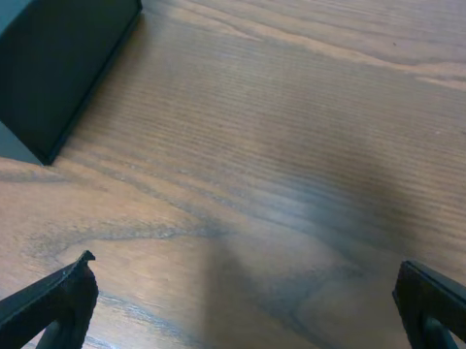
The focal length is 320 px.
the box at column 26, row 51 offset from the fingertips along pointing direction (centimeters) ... 11.6
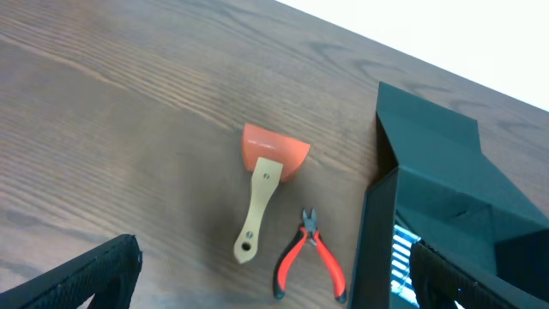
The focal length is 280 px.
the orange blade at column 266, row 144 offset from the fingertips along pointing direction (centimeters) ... 27.2
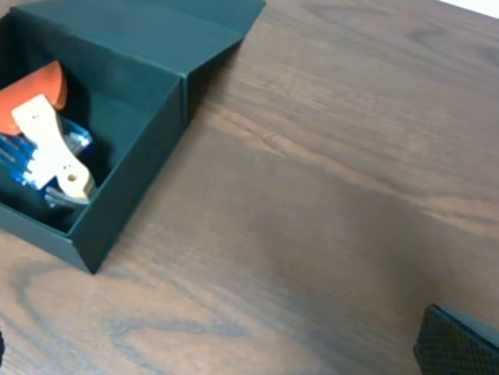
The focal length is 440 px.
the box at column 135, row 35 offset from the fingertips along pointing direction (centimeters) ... 40.6
